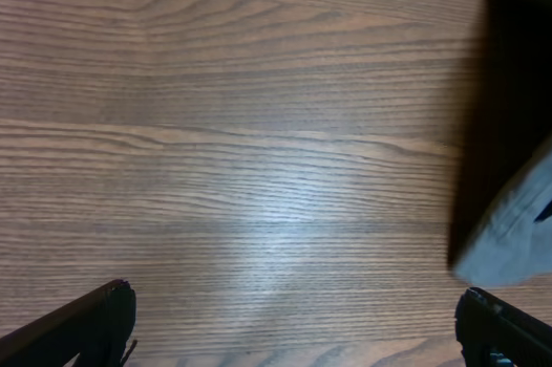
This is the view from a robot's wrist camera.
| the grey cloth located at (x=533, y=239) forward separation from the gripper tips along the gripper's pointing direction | 17.4cm. |
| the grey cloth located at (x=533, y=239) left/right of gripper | Right. |
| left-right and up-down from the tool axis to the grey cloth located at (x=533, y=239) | Right 20.8cm, down 10.7cm. |
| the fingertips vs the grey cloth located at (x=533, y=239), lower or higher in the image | Lower. |
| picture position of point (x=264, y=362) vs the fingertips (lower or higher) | Lower. |
